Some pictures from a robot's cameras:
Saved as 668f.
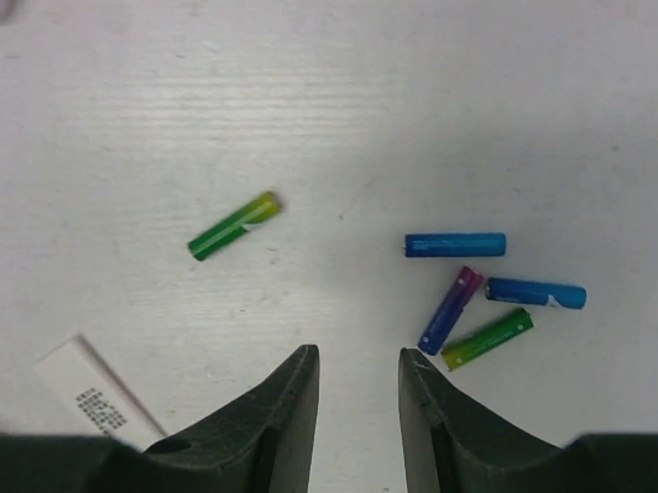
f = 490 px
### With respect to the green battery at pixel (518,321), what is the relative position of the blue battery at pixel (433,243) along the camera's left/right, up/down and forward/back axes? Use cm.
Left by 3.9 cm; up by 3.4 cm; back by 1.0 cm.

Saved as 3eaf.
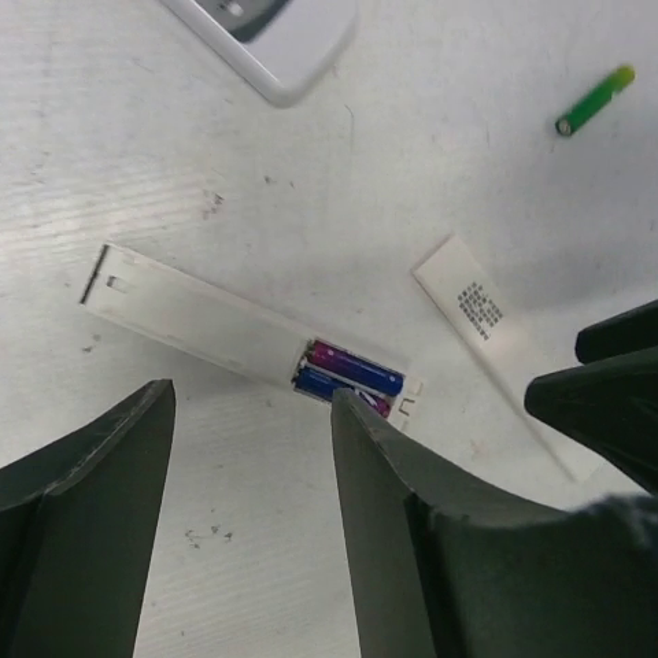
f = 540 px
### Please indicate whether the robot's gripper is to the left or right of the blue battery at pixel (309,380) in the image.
Left.

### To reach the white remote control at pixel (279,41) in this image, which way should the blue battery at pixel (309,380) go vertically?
Up.

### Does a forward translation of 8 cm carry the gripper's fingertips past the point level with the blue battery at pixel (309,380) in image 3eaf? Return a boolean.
True

